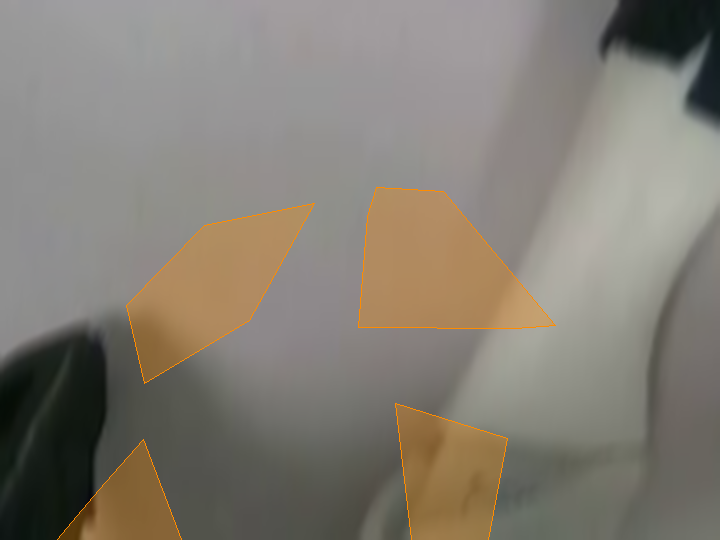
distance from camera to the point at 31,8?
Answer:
0.124 metres.
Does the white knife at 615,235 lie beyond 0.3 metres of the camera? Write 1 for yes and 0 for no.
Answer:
0
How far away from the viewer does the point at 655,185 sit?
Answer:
0.117 metres.
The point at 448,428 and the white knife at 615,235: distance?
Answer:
0.029 metres.
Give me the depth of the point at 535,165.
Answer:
0.125 metres.
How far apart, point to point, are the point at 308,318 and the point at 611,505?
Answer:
0.042 metres.
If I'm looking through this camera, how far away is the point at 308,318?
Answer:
0.125 metres.
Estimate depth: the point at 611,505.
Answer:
0.124 metres.
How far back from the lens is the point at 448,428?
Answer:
0.124 metres.
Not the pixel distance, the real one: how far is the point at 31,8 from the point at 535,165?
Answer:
0.057 metres.
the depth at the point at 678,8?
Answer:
0.116 metres.
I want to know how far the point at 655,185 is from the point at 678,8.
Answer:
0.018 metres.
